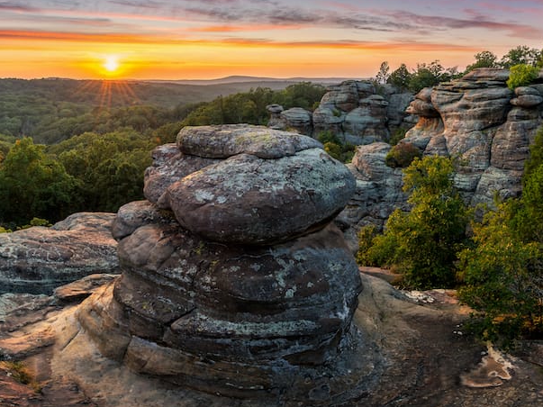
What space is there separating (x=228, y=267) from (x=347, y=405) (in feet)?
16.4

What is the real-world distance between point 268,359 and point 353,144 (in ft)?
217

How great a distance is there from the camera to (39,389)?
507 inches

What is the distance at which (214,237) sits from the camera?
13538 mm

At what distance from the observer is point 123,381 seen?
13541 mm

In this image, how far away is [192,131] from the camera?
55.6 feet

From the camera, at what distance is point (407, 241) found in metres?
24.7

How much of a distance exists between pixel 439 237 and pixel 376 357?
11.2 metres

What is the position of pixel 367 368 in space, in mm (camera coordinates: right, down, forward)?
(2944, 5075, 14659)

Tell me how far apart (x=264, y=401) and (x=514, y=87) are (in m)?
48.2

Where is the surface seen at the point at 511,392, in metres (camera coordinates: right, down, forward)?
(6.64, 5.22, 13.46)

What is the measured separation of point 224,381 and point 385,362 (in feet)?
17.5

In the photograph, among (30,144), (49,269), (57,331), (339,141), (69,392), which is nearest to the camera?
(69,392)

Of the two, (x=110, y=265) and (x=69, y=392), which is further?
(x=110, y=265)

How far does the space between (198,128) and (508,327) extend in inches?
494

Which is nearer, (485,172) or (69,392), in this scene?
(69,392)

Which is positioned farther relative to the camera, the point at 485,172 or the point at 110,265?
the point at 485,172

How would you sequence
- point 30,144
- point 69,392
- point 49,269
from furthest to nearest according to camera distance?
1. point 30,144
2. point 49,269
3. point 69,392

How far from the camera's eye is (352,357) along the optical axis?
14912 mm

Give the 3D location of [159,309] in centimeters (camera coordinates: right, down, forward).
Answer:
(-337, 319, 1397)

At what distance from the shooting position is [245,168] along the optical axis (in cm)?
1418

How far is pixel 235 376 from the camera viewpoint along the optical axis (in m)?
13.1

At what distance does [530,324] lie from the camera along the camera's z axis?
56.8 feet
